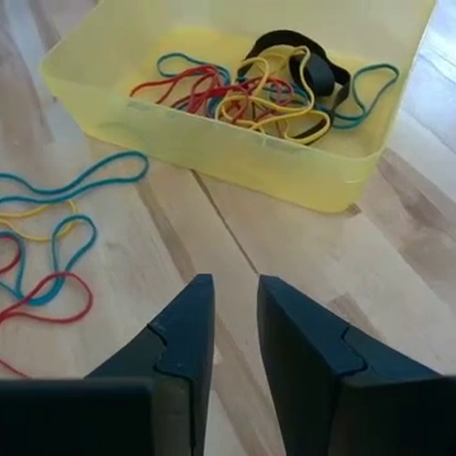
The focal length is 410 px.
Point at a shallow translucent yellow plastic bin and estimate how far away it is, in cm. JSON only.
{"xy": [370, 31], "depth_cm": 34.6}
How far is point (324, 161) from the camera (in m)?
0.235
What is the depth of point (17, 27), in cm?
46.4
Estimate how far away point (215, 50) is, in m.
0.396
